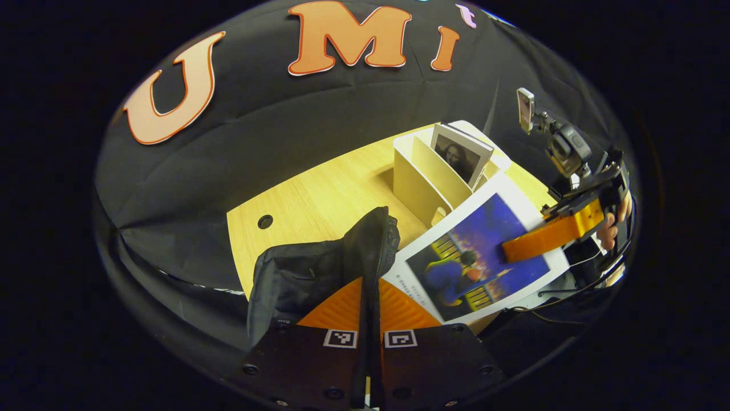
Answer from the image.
the wooden table near (319,197) compared to point (350,146), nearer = The wooden table near (319,197)
the portrait cover near (459,154) z-depth = 0.380 m
point (208,183) distance from viewpoint = 0.386 m
closer to camera (point (413,151) vs the black schoolbag near (319,268)) = The black schoolbag near (319,268)
depth at the white bookshelf near (419,182) = 0.400 m
d(the portrait cover near (459,154), the wooden table near (319,197)) = 0.414 m
